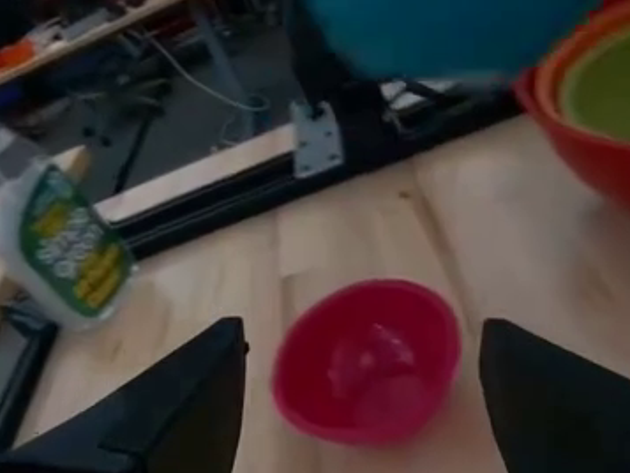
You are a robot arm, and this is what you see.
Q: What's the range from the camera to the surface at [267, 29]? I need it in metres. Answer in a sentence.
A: I'd estimate 3.542m.
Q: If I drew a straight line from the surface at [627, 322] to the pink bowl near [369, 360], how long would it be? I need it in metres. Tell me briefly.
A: Looks like 0.159m.
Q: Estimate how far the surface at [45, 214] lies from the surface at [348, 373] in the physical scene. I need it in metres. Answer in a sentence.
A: I'd say 0.317m.
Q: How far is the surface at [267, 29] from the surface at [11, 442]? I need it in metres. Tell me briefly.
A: Close to 3.390m.
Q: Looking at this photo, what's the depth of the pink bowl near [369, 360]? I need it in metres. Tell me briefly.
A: Around 0.374m.
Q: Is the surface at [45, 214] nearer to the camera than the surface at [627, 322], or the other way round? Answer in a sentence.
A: The surface at [627, 322] is closer to the camera.
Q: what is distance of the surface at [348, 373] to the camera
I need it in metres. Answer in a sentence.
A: The surface at [348, 373] sits about 0.373m away.
